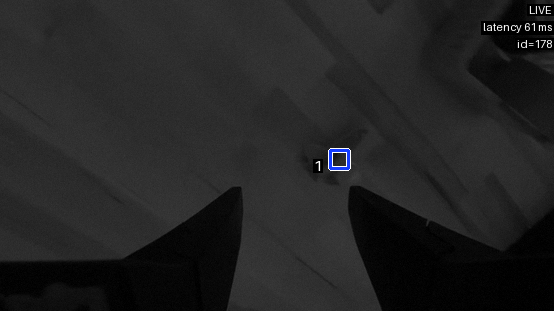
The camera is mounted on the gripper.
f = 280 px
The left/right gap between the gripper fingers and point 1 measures 0.034 m to the right.
